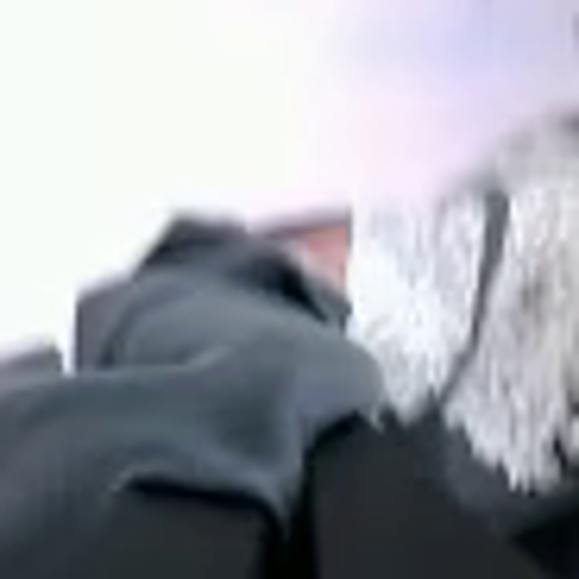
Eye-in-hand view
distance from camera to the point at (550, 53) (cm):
110
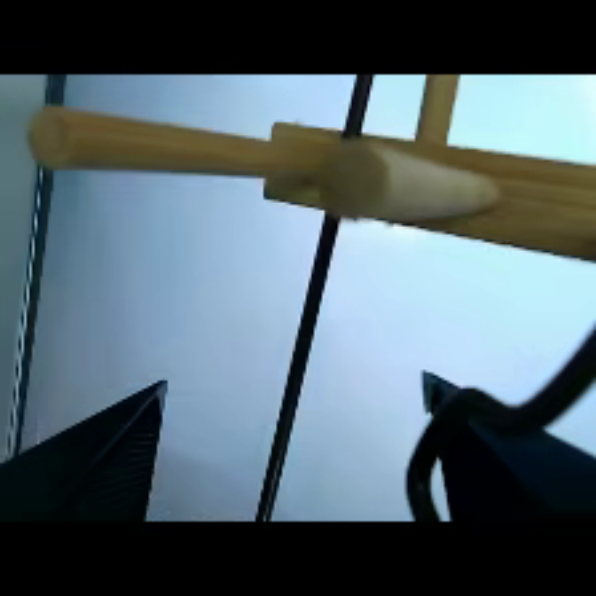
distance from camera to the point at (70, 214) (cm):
28
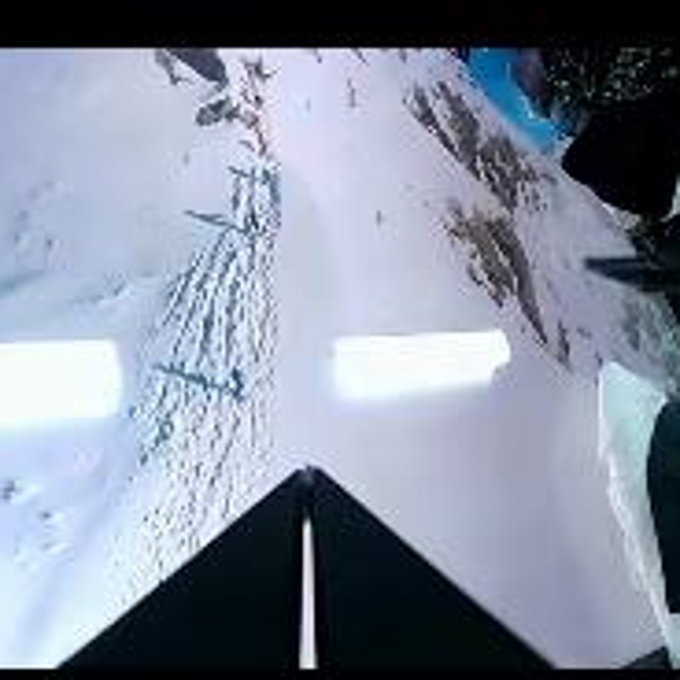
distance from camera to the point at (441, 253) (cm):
85
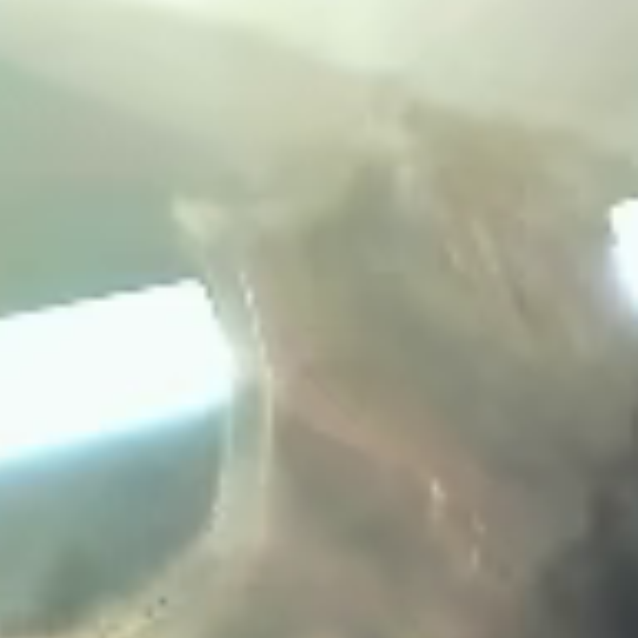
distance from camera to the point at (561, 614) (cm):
70
